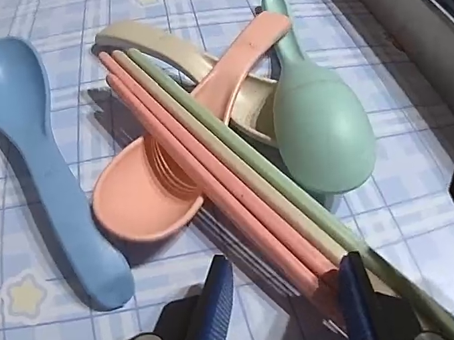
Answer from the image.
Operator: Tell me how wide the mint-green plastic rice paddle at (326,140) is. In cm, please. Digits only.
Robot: 3.5
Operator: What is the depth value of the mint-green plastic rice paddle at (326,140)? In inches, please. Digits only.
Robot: 5.8
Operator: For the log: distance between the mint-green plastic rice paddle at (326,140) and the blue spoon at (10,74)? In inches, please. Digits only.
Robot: 6.0
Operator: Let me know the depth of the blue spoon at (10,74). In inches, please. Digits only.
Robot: 6.5
